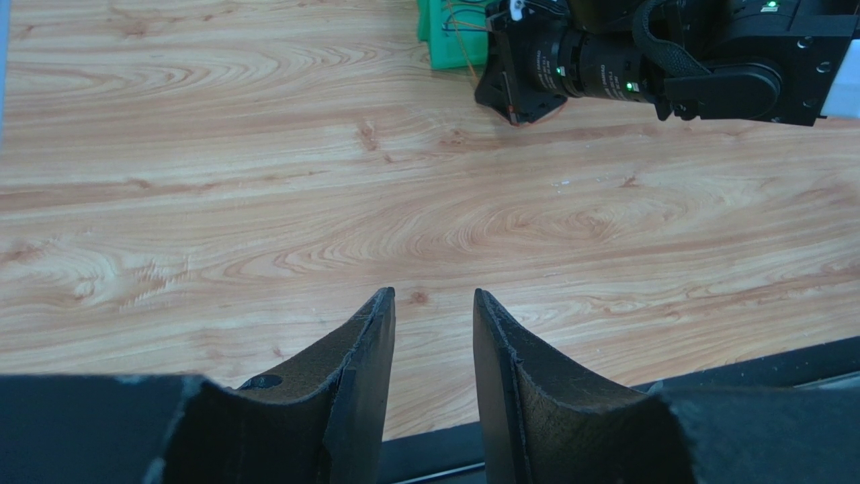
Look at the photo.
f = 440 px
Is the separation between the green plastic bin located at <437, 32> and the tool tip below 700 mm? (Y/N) Y
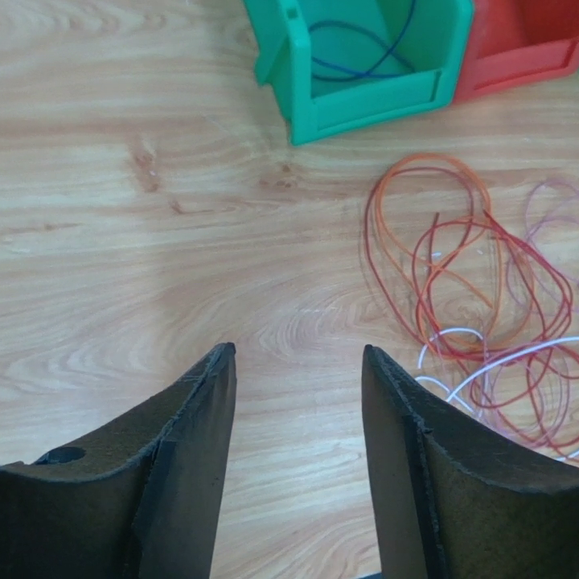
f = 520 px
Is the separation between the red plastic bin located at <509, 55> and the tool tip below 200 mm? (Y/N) N
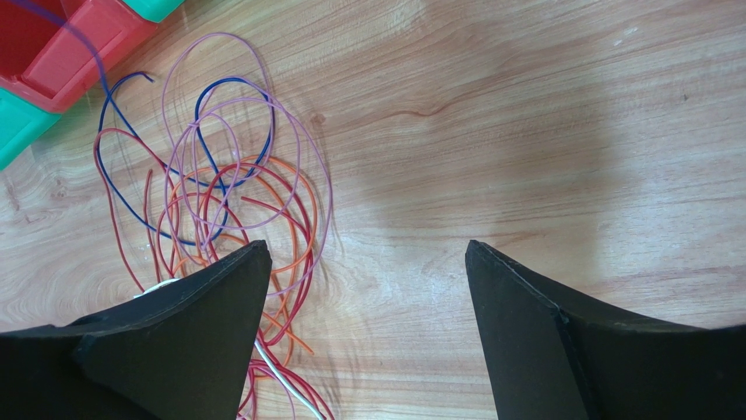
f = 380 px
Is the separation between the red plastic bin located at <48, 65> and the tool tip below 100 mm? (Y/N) N
